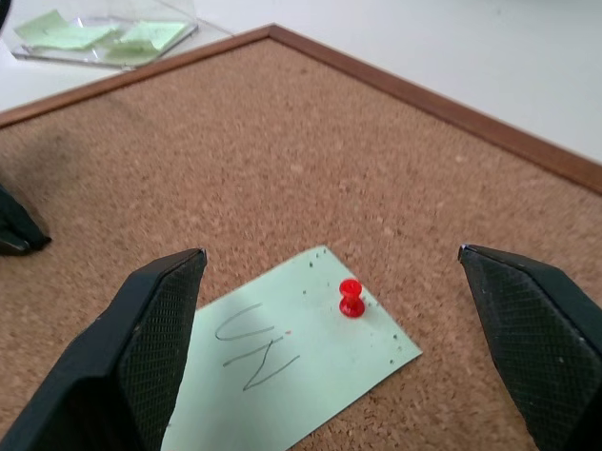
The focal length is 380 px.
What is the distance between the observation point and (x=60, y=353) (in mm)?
116

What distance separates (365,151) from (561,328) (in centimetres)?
13.0

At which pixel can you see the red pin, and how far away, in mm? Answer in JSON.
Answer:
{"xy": [351, 298], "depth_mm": 116}

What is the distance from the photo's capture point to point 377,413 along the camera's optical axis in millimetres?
101

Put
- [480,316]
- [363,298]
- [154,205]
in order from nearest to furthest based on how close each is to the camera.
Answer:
[480,316], [363,298], [154,205]

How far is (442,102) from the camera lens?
0.687 ft

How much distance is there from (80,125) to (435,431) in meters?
0.23

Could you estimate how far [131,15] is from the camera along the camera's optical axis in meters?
0.36

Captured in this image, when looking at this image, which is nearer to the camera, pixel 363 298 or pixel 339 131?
pixel 363 298

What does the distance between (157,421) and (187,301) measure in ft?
0.09

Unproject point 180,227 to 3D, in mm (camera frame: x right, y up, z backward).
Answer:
(-49, -1, -152)

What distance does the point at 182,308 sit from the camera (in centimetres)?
8.5

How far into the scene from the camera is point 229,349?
0.377ft

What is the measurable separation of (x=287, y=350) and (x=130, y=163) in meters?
0.13

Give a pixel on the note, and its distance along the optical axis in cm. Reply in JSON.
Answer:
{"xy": [283, 373], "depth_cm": 10.9}

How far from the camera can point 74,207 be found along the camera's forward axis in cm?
16.3

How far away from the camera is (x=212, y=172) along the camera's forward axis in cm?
17.6

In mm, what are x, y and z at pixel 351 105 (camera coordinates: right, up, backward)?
(29, 69, -213)

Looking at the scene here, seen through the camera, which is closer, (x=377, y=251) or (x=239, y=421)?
(x=239, y=421)
